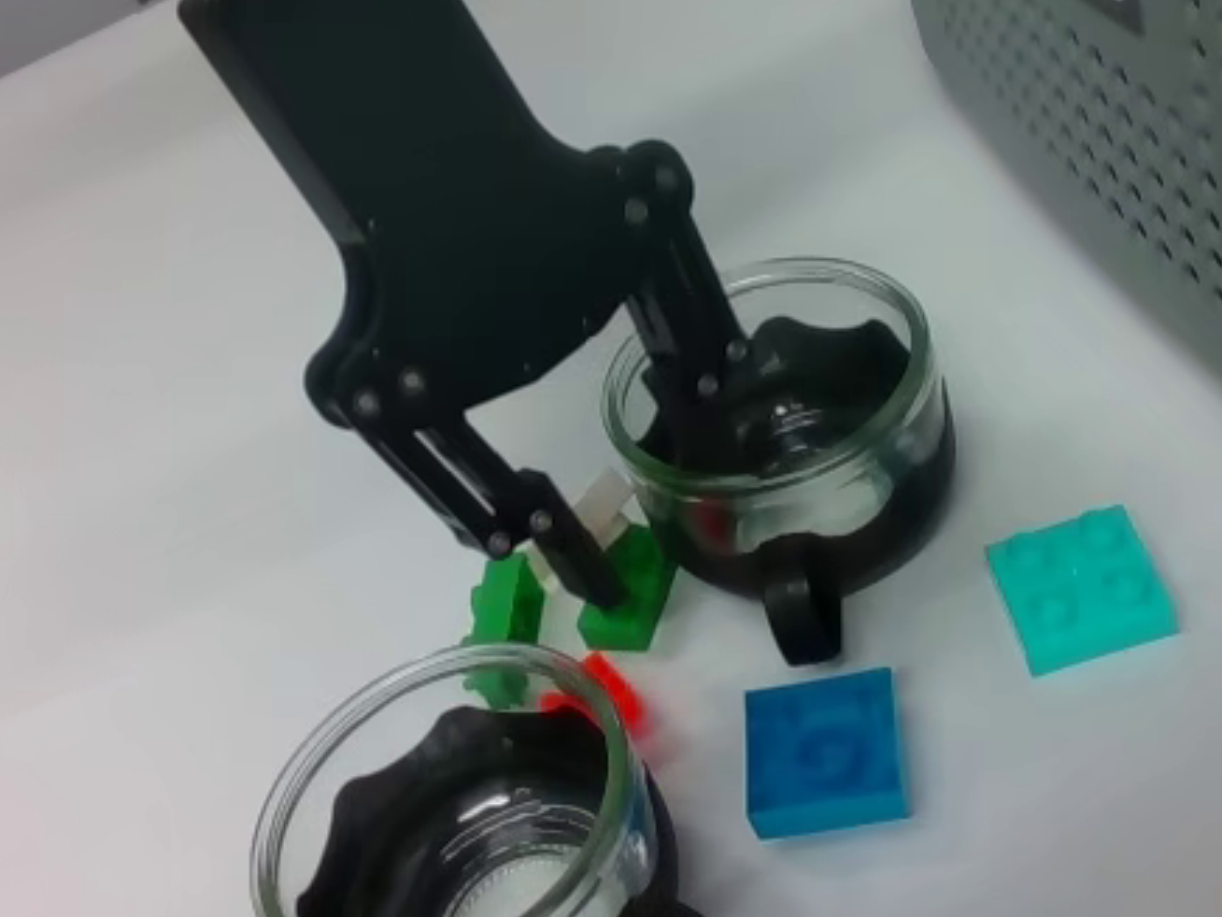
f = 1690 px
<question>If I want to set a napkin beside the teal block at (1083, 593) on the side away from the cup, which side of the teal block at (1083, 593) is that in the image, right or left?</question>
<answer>Right</answer>
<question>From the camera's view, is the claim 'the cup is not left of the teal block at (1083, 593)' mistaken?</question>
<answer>Yes</answer>
